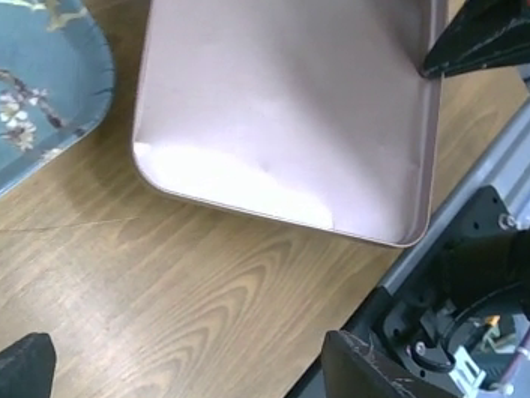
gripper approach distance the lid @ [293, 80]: 8.4 inches.
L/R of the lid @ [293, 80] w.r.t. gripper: Right.
